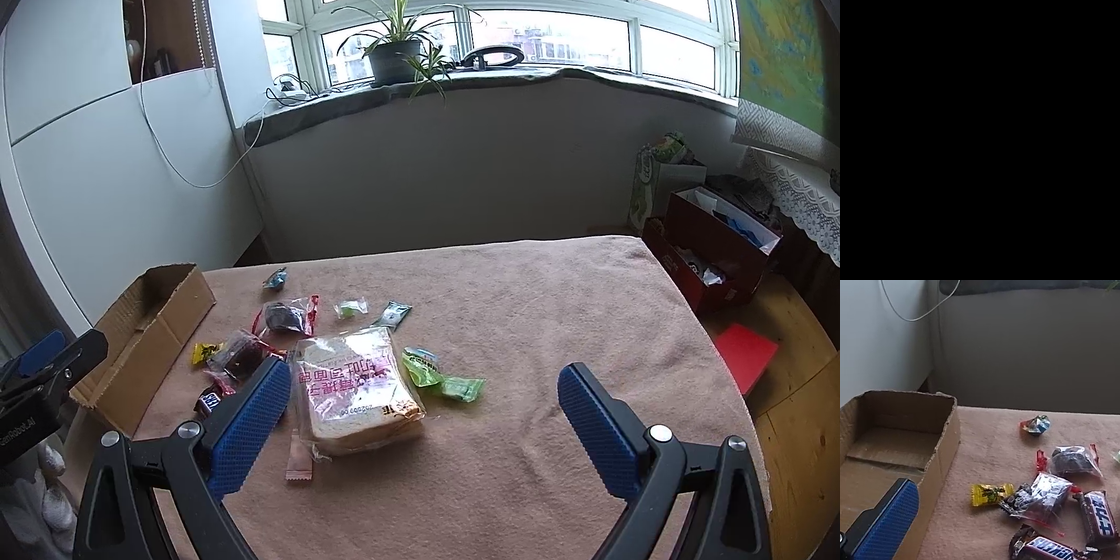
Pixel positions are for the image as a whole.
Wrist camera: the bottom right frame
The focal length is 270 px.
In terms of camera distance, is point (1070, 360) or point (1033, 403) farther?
point (1033, 403)

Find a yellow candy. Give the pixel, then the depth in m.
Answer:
(990,493), 0.295 m

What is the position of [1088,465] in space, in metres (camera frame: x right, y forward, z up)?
(0.127, 0.303, -0.056)

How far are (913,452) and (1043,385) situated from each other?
60.7 cm

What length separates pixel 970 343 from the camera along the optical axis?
83.3cm

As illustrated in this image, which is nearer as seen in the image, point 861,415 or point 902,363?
point 861,415

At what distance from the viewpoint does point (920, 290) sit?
2.338 feet

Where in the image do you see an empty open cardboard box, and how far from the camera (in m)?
[871,474], 0.332 m

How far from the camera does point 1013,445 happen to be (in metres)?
0.370

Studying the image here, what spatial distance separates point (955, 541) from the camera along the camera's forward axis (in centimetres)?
25.4

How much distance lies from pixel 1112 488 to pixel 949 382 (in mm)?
721

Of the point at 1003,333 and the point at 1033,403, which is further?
the point at 1033,403

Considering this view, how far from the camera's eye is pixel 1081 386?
848mm

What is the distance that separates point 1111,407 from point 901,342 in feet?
2.329

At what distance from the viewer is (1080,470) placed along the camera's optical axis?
299 mm

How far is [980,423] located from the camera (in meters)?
0.418

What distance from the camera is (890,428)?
16.25 inches

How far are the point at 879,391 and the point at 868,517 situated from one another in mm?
330

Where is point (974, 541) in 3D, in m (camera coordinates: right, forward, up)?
(-0.010, 0.254, -0.120)
